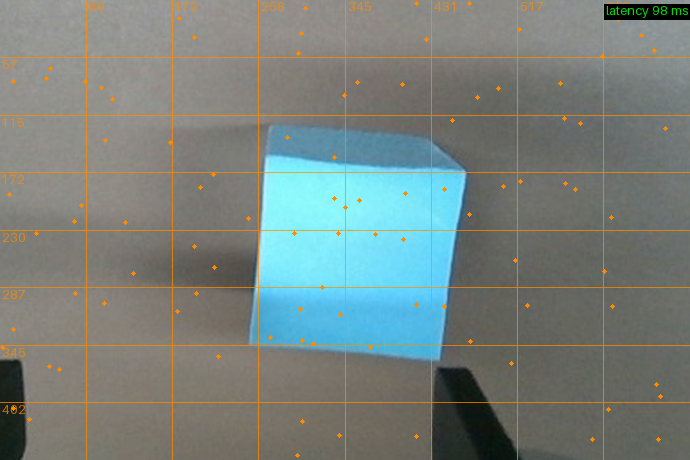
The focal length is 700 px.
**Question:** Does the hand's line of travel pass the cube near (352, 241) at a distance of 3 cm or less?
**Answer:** no

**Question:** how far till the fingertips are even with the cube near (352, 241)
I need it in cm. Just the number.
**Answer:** 4.3

